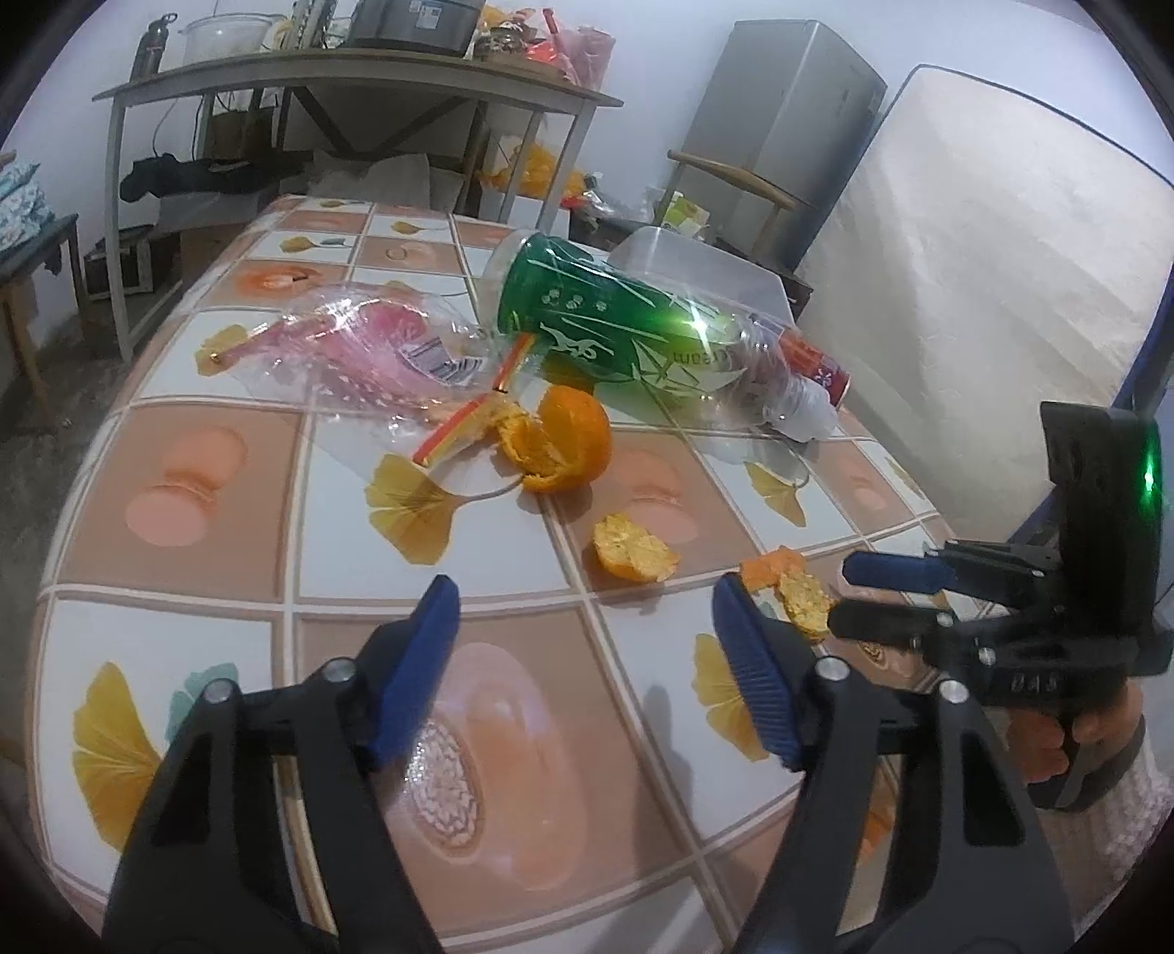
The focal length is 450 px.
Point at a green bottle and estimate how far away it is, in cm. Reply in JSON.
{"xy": [617, 326], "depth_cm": 24.4}
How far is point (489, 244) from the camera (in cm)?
43.1
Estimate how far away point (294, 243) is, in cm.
30.1
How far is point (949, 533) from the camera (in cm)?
29.9
